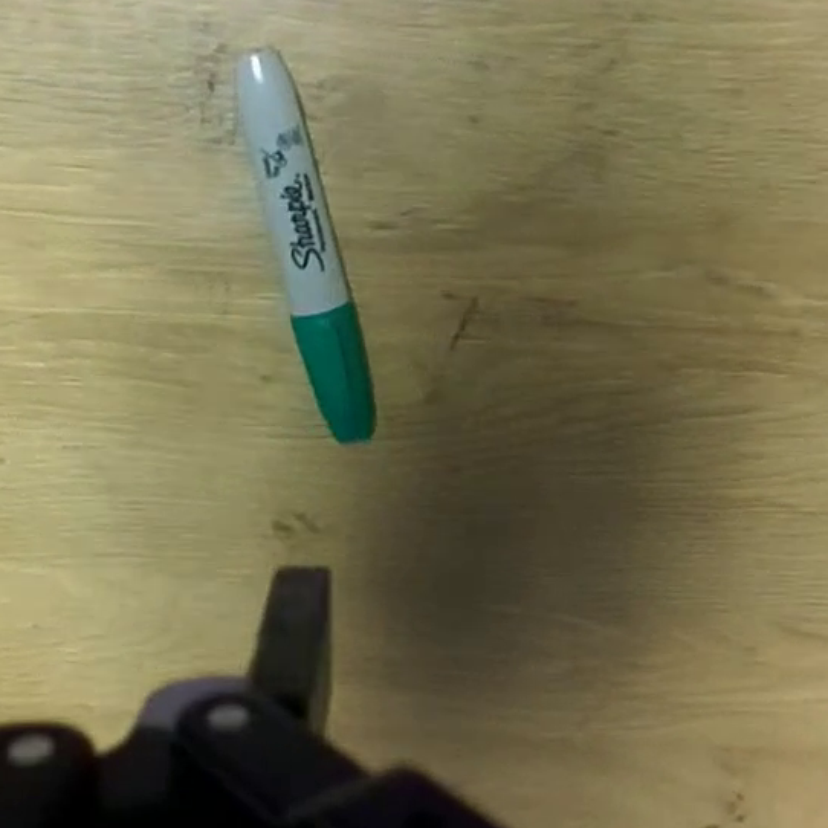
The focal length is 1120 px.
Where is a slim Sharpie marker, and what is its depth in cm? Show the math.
Position in the image: (269, 101)
Edge pixels: (255, 51), (355, 440)
Size in the image = sqrt((355 - 255)^2 + (440 - 51)^2) = 402 px
Actual size: about 13.9 cm
Distance = focal length * actual size / size in the image = 1120 * 13.9 / 402 = 38.7 cm
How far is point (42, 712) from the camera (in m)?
0.485
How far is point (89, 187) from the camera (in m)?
0.385
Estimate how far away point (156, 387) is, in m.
0.420
